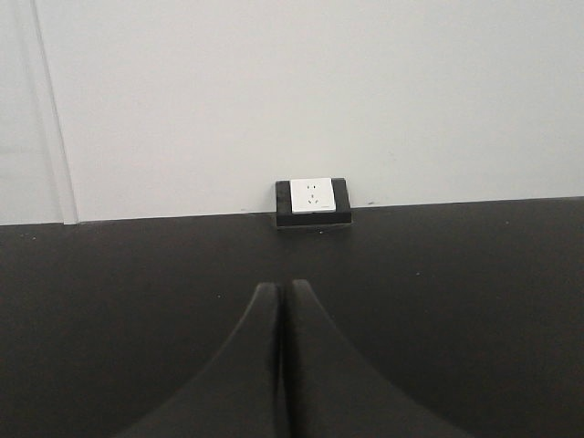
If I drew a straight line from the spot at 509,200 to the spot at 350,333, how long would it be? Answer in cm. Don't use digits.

Sixty centimetres

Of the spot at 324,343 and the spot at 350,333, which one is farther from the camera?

The spot at 350,333

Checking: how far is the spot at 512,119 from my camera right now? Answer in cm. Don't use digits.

Ninety centimetres

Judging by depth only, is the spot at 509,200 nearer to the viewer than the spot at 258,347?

No

